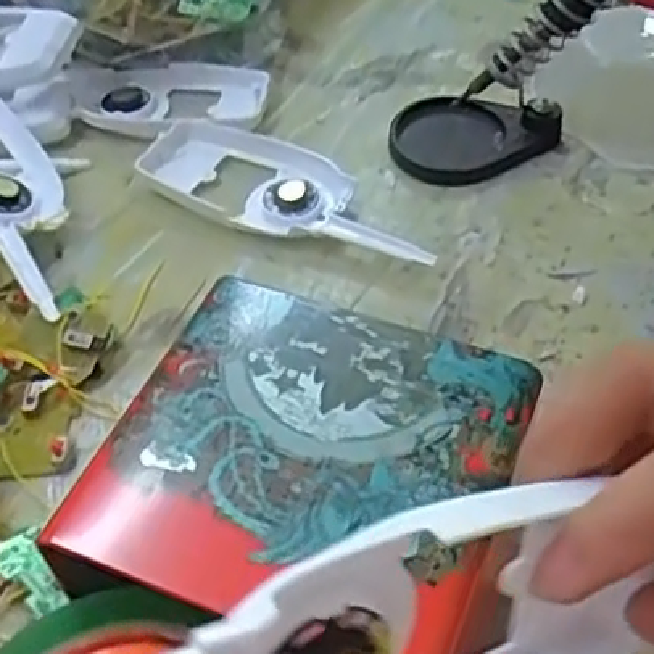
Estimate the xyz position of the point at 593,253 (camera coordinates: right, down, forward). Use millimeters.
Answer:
(131, -36, 448)

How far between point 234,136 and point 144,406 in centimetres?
24.7

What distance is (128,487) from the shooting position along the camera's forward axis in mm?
276

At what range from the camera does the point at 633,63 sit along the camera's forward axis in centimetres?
50.3

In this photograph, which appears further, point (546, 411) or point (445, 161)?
point (445, 161)

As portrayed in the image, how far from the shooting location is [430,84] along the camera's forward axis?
551 mm

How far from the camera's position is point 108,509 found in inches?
10.69

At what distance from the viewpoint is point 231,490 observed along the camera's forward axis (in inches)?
10.76

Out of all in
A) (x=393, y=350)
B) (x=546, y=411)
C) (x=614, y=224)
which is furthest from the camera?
(x=614, y=224)

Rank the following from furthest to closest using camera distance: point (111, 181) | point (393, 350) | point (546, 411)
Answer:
point (111, 181)
point (393, 350)
point (546, 411)

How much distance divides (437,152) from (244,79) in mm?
132

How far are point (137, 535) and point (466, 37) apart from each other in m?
0.426

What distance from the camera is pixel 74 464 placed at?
0.393m

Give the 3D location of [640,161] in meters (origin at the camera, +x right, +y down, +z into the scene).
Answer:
(0.170, -0.089, 0.489)

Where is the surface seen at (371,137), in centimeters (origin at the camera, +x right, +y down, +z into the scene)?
(2.5, -10.7, 51.7)

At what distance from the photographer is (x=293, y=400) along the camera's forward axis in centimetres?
29.1

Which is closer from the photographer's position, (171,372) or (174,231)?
(171,372)

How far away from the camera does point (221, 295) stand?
1.057 feet

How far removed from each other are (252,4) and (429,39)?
114 millimetres

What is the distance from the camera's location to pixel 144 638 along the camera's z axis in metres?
0.283

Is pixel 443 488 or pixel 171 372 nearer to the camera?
pixel 443 488

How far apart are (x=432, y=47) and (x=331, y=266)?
193mm

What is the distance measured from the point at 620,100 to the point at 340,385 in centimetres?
30.0
